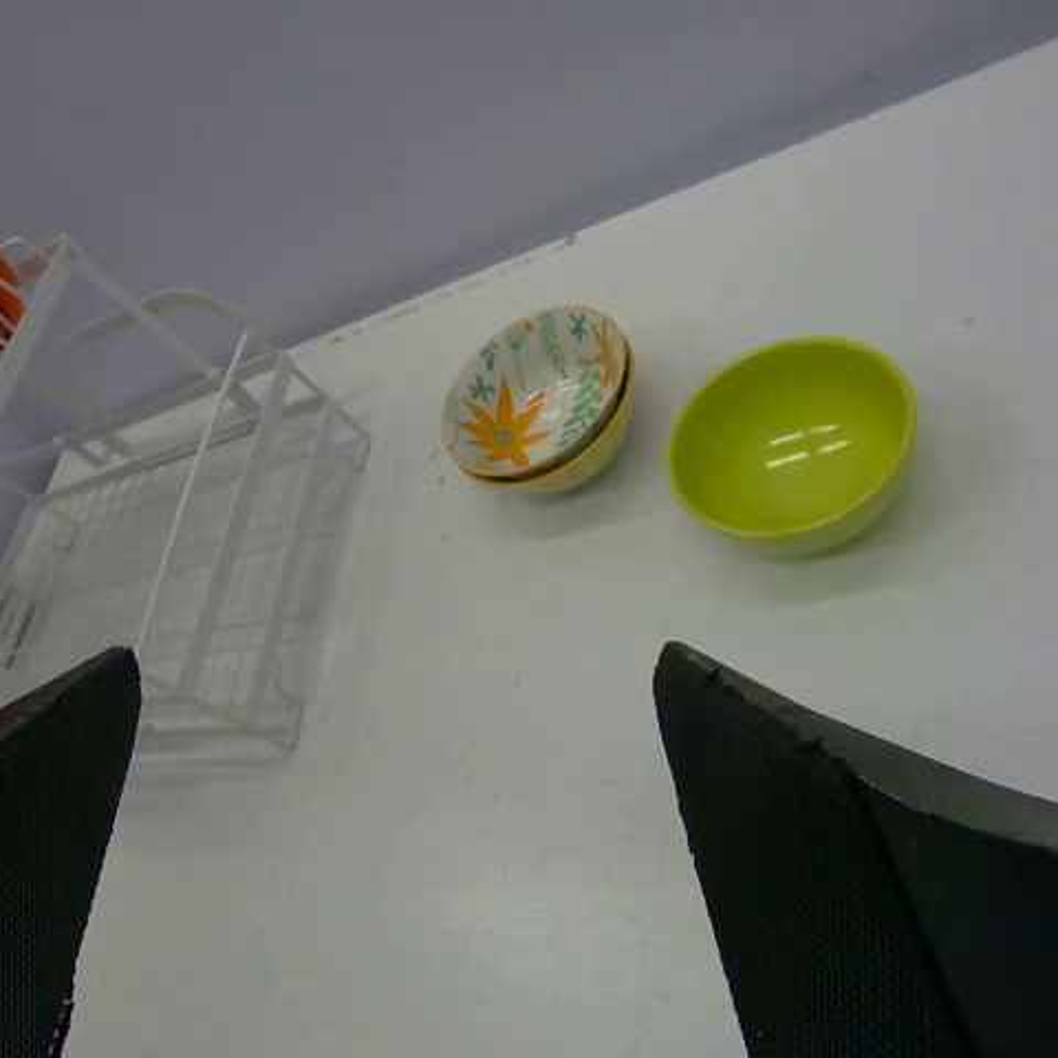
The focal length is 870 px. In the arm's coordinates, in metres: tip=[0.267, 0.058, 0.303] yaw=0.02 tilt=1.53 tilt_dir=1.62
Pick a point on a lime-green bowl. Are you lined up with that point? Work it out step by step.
Lime-green bowl: pixel (792, 446)
Going straight down, the gripper lands at: (833, 951)
Error right in the picture ≈ 0.050 m, ignoring height (the point only appears left of the landing spot because of the viewpoint)
Error up in the picture ≈ 0.224 m
Picture right, in the arm's axes = (cos(yaw), sin(yaw)) = (cos(0.02), sin(0.02)) = (1.000, 0.020)
Picture up, in the arm's axes = (-sin(yaw), cos(yaw)) = (-0.020, 1.000)
Move = error right · picture right + error up · picture up = 0.050 · (1.000, 0.020) + 0.224 · (-0.020, 1.000) = (0.046, 0.225) m
Target = tip + move = (0.267, 0.058) + (0.046, 0.225) = (0.313, 0.283) m
Distance to move = √(0.046² + 0.225²) = 0.230 m
Lined up (within 0.02 m)? 0.230 ≥ 0.02, so no
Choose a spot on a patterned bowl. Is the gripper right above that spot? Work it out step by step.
Patterned bowl: pixel (536, 391)
Going straight down, the gripper lands at: (833, 951)
Error right in the picture ≈ -0.079 m
Error up in the picture ≈ 0.336 m
Picture right, in the arm's axes = (cos(yaw), sin(yaw)) = (cos(0.02), sin(0.02)) = (1.000, 0.020)
Picture up, in the arm's axes = (-sin(yaw), cos(yaw)) = (-0.020, 1.000)
Move = error right · picture right + error up · picture up = -0.079 · (1.000, 0.020) + 0.336 · (-0.020, 1.000) = (-0.086, 0.334) m
Target = tip + move = (0.267, 0.058) + (-0.086, 0.334) = (0.181, 0.392) m
Distance to move = √((-0.086)² + 0.334²) = 0.345 m
Lined up (within 0.02 m)? 0.345 ≥ 0.02, so no
